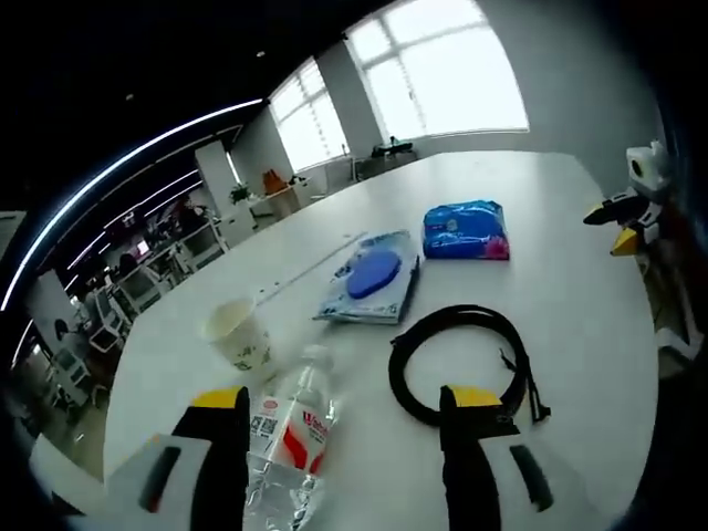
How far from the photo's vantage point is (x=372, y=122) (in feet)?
8.988

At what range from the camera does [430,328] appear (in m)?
0.232

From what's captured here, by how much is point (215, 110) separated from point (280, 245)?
4.210m

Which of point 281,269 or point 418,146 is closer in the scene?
point 281,269

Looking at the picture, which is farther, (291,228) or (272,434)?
(291,228)

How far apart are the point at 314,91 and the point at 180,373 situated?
4459 mm

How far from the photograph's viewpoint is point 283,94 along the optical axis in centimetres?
353.9

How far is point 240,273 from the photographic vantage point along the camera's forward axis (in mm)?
639

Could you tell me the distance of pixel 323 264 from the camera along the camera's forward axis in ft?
1.579

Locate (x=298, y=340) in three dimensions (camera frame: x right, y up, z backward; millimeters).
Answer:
(-72, -79, -299)

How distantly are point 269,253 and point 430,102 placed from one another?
2615 mm

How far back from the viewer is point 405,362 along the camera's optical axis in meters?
0.210

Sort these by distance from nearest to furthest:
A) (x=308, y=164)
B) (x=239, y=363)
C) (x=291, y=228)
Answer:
(x=239, y=363), (x=291, y=228), (x=308, y=164)

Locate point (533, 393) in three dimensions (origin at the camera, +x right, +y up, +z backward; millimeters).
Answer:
(145, -90, -131)

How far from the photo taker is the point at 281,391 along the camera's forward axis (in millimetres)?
164

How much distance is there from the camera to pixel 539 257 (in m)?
0.262

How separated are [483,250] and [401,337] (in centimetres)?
18.2

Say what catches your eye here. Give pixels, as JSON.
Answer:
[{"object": "white table", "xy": [575, 321]}]
